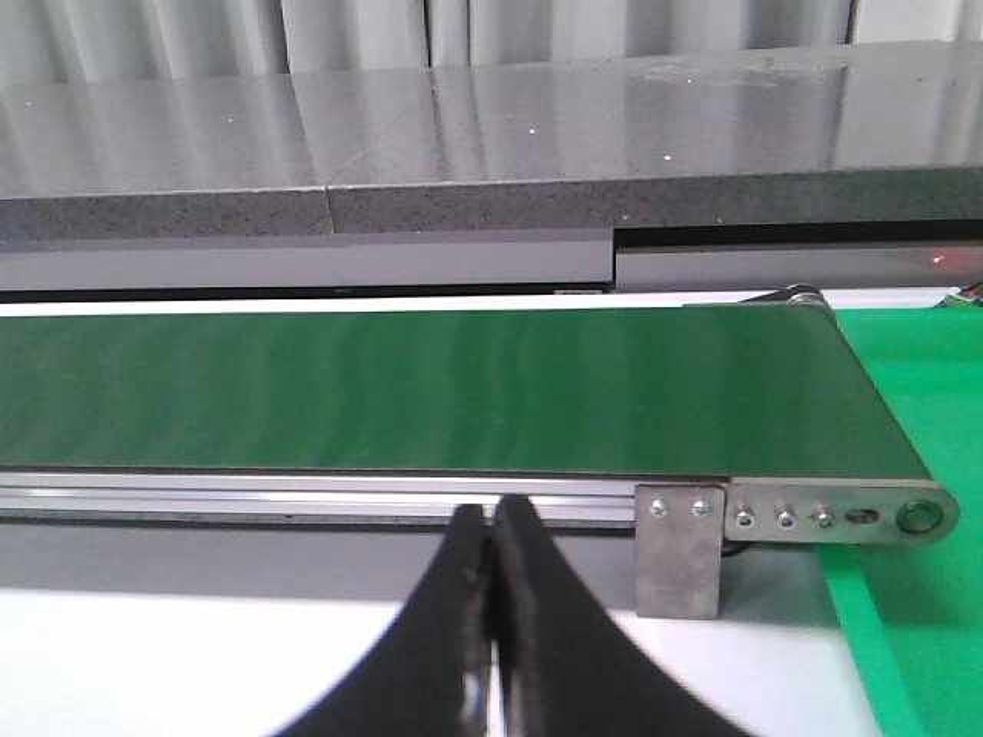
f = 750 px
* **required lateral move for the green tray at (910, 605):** Right.
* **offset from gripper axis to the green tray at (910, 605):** Right 0.17 metres; down 0.14 metres.
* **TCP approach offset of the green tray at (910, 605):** 0.16 metres.
